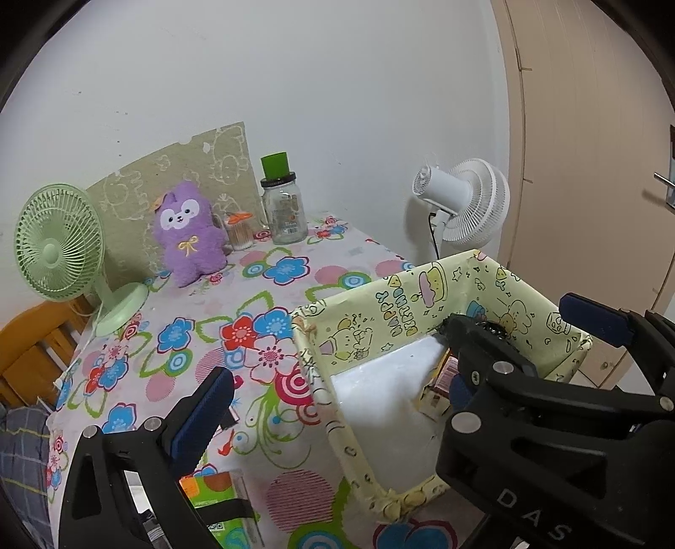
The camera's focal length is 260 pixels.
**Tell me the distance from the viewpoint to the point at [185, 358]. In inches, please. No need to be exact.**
12 in

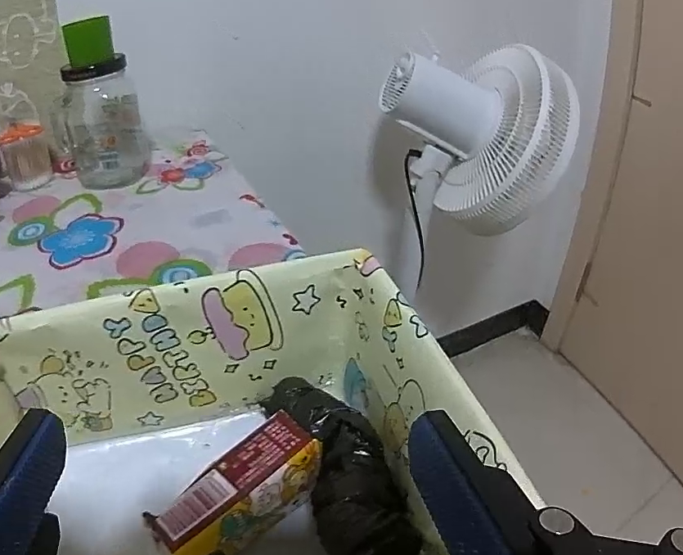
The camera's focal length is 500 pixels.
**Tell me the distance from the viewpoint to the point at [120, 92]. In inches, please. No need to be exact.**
18 in

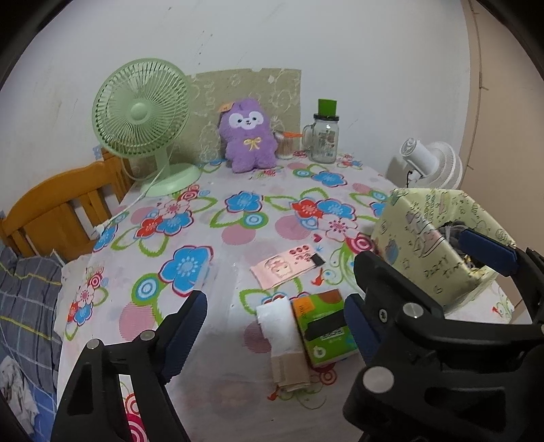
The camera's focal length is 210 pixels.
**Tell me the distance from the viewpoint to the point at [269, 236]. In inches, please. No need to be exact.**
13 in

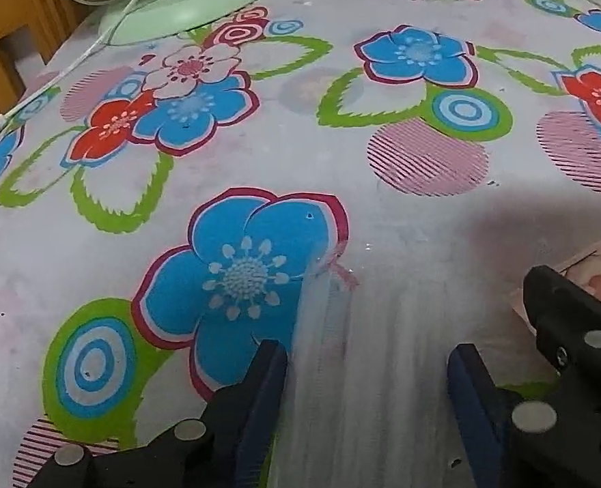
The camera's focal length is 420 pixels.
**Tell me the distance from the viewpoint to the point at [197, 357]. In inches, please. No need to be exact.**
5 in

